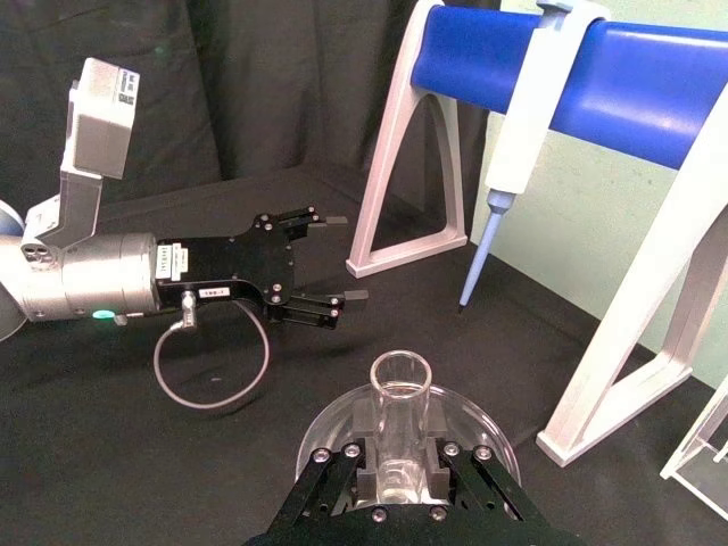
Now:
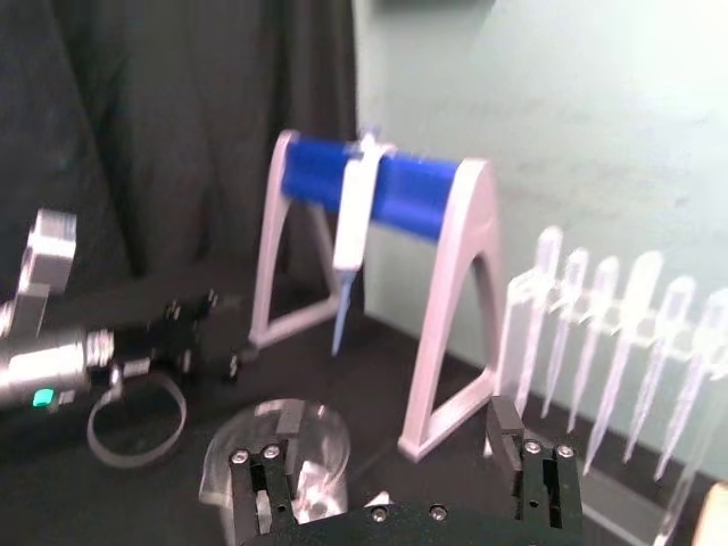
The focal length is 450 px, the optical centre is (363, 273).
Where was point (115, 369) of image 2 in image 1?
[188, 293]
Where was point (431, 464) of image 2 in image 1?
[584, 473]
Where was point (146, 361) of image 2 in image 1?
[227, 286]
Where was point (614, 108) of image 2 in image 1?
out of view
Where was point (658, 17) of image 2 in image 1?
out of view
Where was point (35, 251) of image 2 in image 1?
[78, 111]
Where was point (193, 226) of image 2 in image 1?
[290, 128]
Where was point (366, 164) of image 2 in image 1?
[568, 31]
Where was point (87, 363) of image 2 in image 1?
[155, 278]
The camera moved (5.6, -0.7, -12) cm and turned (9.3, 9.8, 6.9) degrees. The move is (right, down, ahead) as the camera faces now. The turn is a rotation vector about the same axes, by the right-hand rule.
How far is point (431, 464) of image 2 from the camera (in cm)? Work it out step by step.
Match in image 1: (584, 473)
Lens distortion: small
Without the rotation = (584, 473) rotated by (-9.3, -9.8, -6.9) degrees = (535, 524)
Disparity in x = 535 − 431 = 104 px
Pixels from centre = 535 − 363 = 172 px
Depth = (focal length × move right − pixels from centre × move ahead) / disparity = (450 × 5.6 − 172 × (-12)) / 104 = (2520 − (-2064)) / 104 = 4584 / 104 = 44.1 cm
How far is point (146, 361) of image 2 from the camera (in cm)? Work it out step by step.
Match in image 1: (227, 286)
Lens distortion: small
Without the rotation = (227, 286) rotated by (-9.3, -9.8, -6.9) degrees = (141, 387)
Disparity in y = 387 − 361 = 26 px
Pixels from centre = 387 − 273 = 114 px
Depth = (focal length × move down − pixels from centre × move ahead) / disparity = (450 × (-0.7) − 114 × (-12)) / 26 = (-315 − (-1368)) / 26 = 1053 / 26 = 40.5 cm
